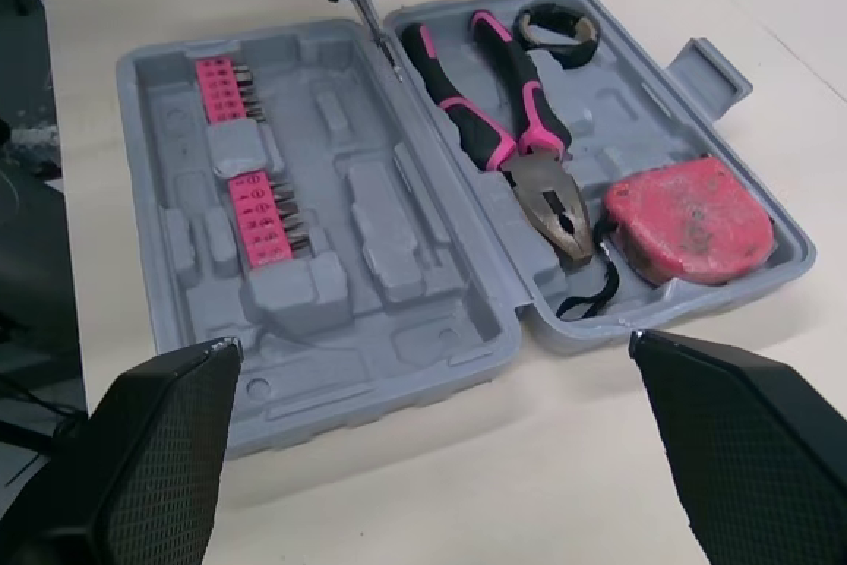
Q: the tool case located at (x=423, y=267), width
A: 24.9 centimetres
Q: What's the depth of the tool case located at (x=423, y=267) in this frame?
A: 22.0 centimetres
